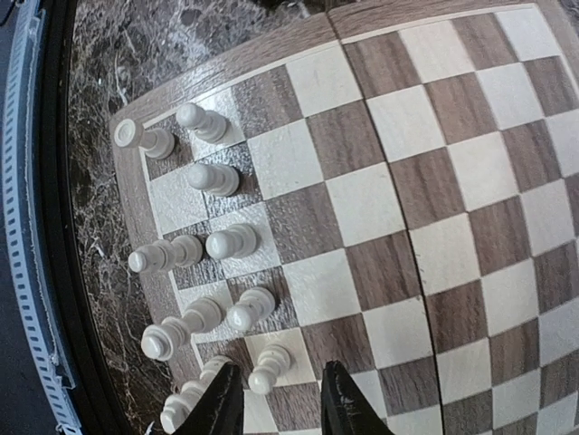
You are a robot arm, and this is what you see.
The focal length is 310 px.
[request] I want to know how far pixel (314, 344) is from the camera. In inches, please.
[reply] Depth: 5.4 inches.
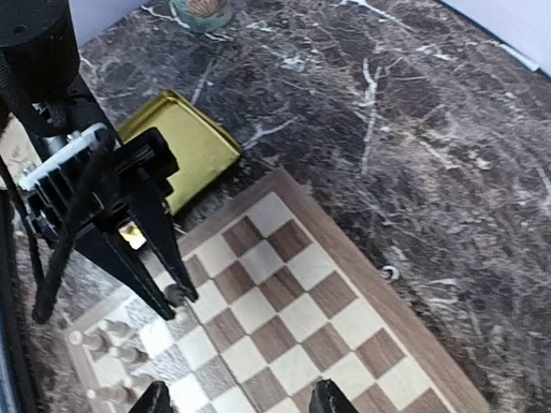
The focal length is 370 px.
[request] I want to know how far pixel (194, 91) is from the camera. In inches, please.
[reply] Depth: 18.5 inches.
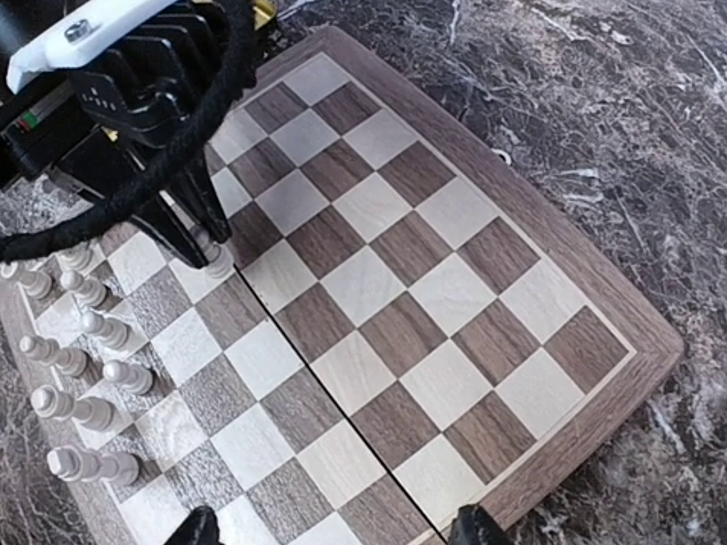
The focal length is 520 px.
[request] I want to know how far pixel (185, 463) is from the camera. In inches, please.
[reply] Depth: 8.8 inches.
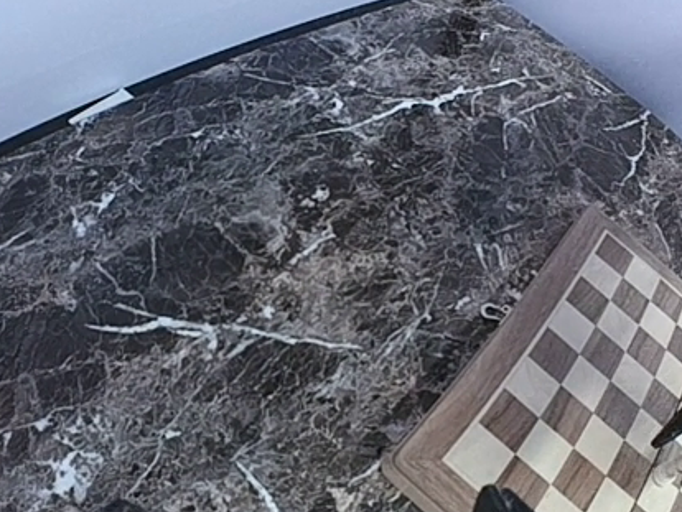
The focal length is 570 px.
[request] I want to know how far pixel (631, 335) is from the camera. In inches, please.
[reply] Depth: 14.9 inches.
